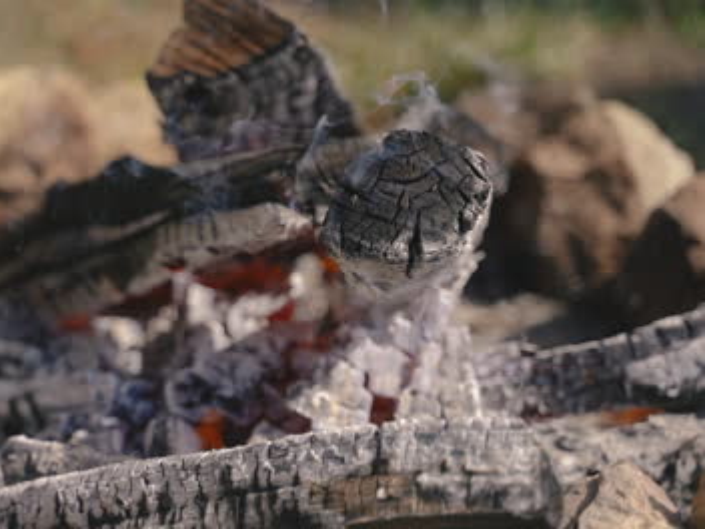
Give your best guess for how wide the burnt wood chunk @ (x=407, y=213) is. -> 9.3 centimeters
